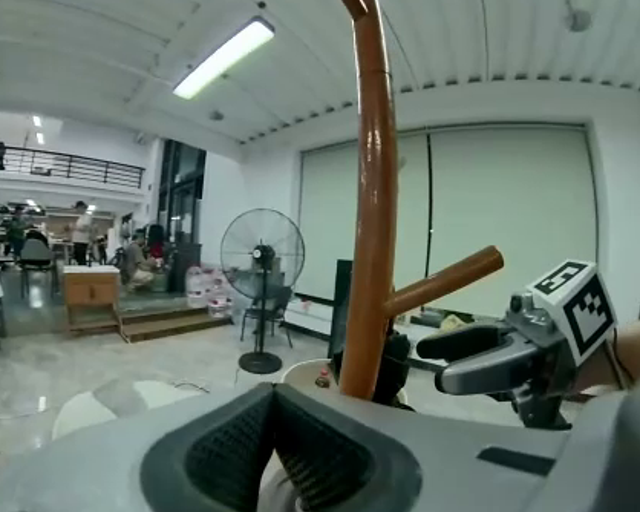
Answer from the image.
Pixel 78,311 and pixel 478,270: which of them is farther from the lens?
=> Of pixel 78,311 and pixel 478,270, the one farther from the camera is pixel 78,311.
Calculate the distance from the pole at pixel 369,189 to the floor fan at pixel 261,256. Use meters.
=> The straight-line distance between the pole at pixel 369,189 and the floor fan at pixel 261,256 is 1.87 m.
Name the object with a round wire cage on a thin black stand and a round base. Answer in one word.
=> Fan
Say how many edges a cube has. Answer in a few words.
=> 12 edges
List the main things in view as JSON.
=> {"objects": ["brown wooden pole with a side branch", "standing fan", "grippers", "black-and-white square markers", "ceiling light", "window blinds", "wooden cabinet", "wooden steps", "chairs", "people", "railing"]}
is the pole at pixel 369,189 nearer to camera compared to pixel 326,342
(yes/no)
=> Yes
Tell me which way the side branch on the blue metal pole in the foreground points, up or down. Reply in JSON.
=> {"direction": "up", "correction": "the pole in the foreground is brown and looks wooden, not blue metal"}
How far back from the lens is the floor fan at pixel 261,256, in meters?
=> The range from the camera to the floor fan at pixel 261,256 is 1.97 m.
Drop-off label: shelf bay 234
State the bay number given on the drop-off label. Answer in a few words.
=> Bay 234
